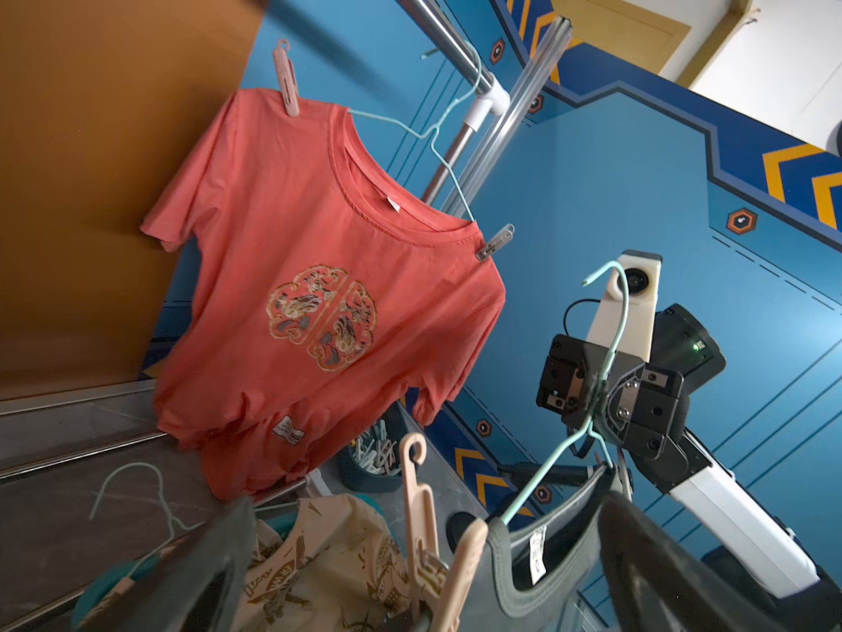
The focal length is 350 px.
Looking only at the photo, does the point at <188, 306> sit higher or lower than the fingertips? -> higher
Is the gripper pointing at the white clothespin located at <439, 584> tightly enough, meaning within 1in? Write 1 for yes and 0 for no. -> 0
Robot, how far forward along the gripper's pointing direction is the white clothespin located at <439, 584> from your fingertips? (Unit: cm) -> 1.4
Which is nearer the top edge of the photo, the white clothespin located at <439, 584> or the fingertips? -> the fingertips
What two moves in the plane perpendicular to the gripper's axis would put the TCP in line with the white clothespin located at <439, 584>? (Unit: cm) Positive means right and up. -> (0.3, -6.1)
